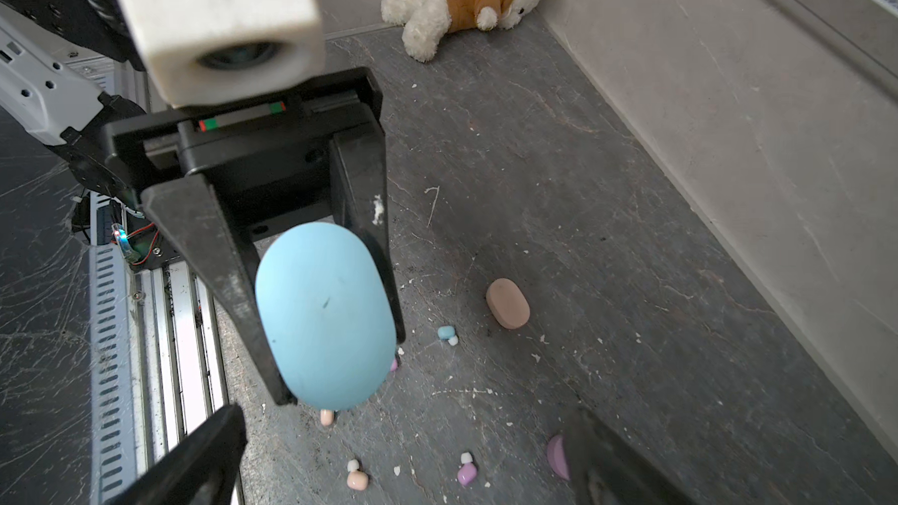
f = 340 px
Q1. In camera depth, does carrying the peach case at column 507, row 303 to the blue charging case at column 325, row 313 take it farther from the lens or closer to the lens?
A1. Closer.

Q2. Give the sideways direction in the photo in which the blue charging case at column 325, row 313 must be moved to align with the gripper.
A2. Right.

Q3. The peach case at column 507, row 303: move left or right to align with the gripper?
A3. Left.

